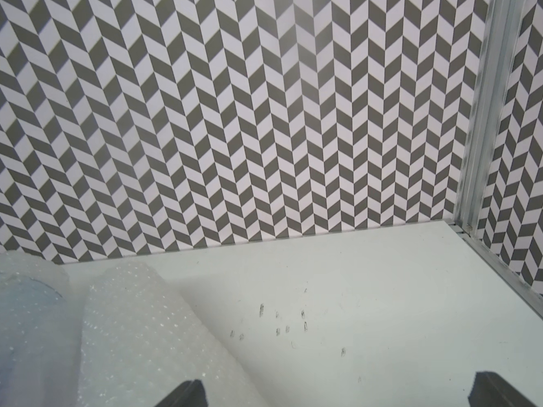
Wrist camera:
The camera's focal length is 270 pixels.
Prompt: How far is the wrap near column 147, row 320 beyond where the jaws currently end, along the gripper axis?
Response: 0.10 m

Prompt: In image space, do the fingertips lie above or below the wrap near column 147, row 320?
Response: below

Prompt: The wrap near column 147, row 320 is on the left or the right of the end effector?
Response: left

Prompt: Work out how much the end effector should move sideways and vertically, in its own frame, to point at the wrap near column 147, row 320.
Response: 0.13 m to the left / 0.07 m down

